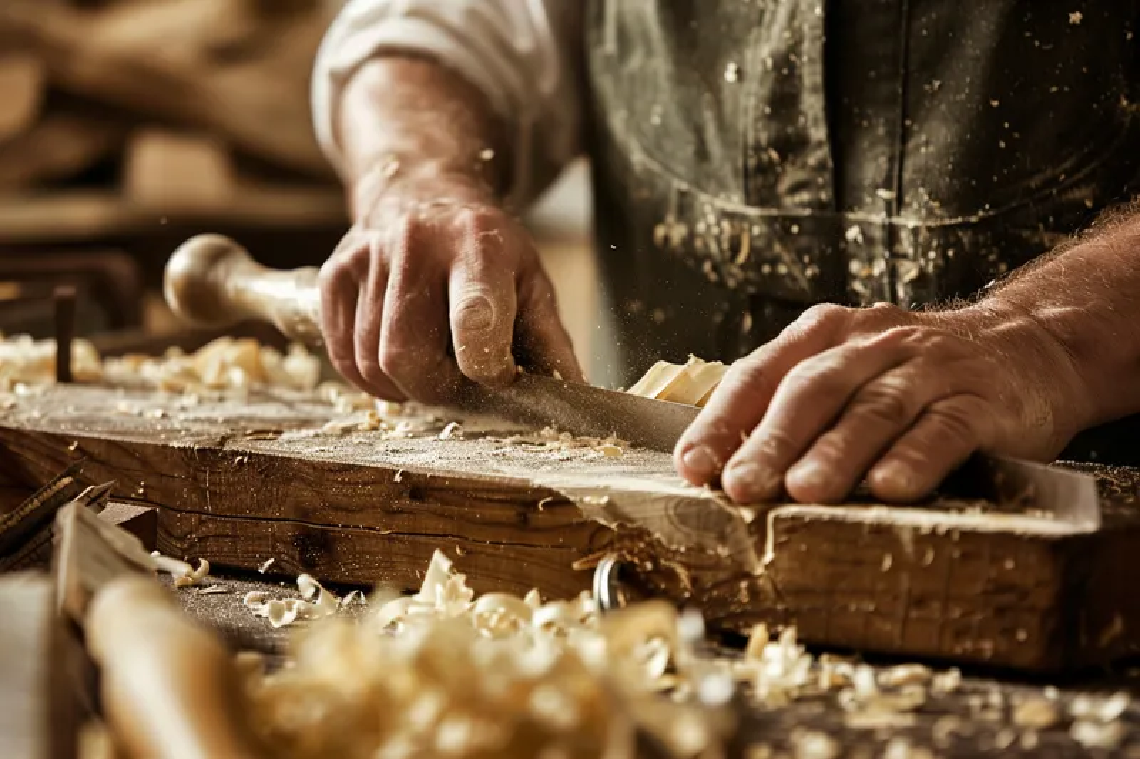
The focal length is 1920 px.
How far is the wooden tool on bench located at (550, 399) from where the picture was taken? No need to be exact. Reply in plain English.
Maybe 112 centimetres.
Does the gap between the lens and point (225, 544) exceed 200 centimetres?
no
Does the gouge blade located at (674, 422) sit beyond the 62 centimetres mark from the camera?
yes
How far from the camera would you say point (969, 563) is? No need to be exact. Reply in plain English.
About 90 centimetres.
Between point (225, 544) and the gouge blade located at (674, 422), how far is it? No need to be exact. Reply in plain English.
Looks like 26 centimetres.
How much distance separates the camera from point (755, 200)? No need to be exact. Reply in plain English.
It's roughly 131 centimetres from the lens.
Straight-line distance, the wooden tool on bench located at (550, 399) to point (755, 200)? No need to be exact. Reply in plain English.
27 centimetres
depth from camera for point (520, 346)
No need to be exact. Reply in plain English.
About 117 centimetres.
